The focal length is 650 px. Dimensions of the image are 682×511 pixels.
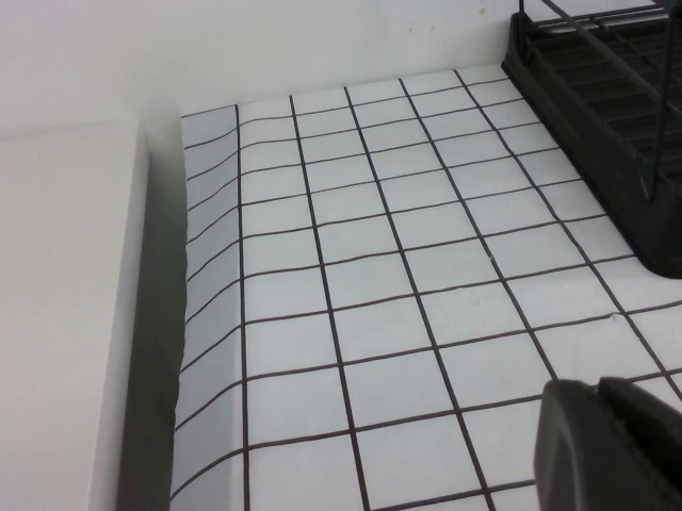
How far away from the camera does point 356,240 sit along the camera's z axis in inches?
15.09

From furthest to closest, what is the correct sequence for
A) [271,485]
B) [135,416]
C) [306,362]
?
[135,416] > [306,362] > [271,485]

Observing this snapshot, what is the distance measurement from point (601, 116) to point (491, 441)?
250mm

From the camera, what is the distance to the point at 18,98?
0.498 m

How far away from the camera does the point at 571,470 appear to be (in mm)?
89

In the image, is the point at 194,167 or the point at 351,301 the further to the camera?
the point at 194,167

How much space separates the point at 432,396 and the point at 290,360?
7.2 centimetres

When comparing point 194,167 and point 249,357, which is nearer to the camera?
point 249,357

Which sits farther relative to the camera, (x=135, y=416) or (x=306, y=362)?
(x=135, y=416)

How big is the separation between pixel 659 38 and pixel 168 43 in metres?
0.380

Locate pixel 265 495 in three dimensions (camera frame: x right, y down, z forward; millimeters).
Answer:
(-32, 96, 268)

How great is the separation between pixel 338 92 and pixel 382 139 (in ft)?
0.280

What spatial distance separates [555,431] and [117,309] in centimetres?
31.0

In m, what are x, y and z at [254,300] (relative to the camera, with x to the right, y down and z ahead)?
(-0.049, 0.022, 0.353)

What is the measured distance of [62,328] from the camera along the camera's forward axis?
13.93 inches

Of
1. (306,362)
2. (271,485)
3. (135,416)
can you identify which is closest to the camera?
(271,485)

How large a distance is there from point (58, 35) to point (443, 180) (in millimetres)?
298

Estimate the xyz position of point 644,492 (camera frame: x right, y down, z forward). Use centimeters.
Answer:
(3.6, 2.7, 7.7)

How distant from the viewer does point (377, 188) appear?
42.1 cm

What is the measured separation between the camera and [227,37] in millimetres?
493

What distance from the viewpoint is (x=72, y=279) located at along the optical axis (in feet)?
1.261

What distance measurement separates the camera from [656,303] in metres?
0.327

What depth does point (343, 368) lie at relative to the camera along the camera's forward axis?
1.030ft
